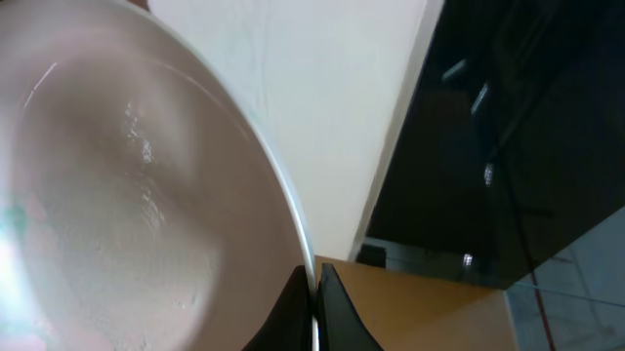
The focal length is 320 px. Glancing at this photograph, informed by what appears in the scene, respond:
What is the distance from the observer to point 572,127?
1.632 feet

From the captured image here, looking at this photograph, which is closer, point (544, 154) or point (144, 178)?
point (144, 178)

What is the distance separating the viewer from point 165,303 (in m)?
0.14

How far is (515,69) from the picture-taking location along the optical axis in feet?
1.45

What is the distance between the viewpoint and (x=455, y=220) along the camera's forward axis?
0.70m

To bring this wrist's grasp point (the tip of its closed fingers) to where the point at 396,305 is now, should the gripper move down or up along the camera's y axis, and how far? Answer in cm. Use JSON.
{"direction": "down", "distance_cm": 25.5}

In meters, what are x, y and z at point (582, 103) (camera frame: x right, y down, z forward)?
(0.406, -0.105, 0.466)

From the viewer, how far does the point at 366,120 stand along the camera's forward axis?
1.579ft

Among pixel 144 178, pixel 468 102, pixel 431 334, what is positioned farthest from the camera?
pixel 431 334

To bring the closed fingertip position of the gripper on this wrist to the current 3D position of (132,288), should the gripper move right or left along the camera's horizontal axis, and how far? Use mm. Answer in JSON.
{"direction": "left", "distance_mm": 84}

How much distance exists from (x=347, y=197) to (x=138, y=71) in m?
0.53

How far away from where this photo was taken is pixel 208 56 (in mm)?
450

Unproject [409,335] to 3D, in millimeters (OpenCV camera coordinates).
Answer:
(205, 332, 646)

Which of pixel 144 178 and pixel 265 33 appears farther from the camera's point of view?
pixel 265 33

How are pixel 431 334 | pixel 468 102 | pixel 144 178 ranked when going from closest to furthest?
1. pixel 144 178
2. pixel 468 102
3. pixel 431 334

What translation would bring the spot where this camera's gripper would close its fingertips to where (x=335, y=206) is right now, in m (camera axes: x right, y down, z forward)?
(0.053, 0.031, 0.559)

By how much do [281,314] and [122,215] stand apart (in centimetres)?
11.6

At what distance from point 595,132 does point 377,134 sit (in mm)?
347

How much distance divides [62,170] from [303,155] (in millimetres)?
428

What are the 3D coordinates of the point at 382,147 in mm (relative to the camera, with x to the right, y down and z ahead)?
(118, -43, 517)

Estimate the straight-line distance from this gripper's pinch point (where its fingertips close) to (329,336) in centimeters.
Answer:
3.5

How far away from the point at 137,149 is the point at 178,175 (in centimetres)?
2.3

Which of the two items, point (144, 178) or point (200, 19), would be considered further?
point (200, 19)

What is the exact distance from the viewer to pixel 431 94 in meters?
0.48

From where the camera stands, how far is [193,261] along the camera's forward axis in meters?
0.14

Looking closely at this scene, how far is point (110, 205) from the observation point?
5.87 inches

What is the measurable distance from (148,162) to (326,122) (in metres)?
0.38
